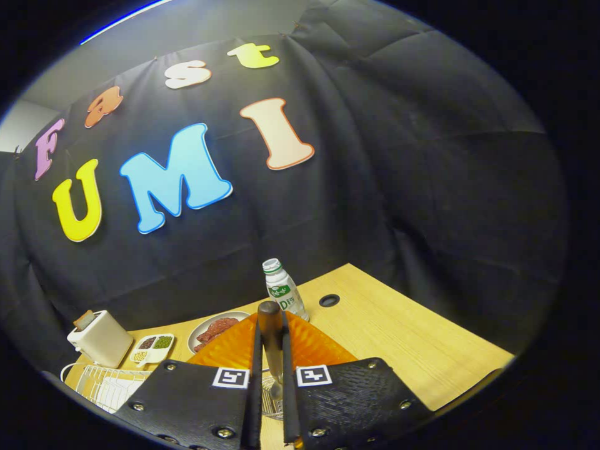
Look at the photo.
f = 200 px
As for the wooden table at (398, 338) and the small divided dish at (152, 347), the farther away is the small divided dish.
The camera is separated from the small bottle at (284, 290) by 38 centimeters.
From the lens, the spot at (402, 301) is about 37 centimeters away.
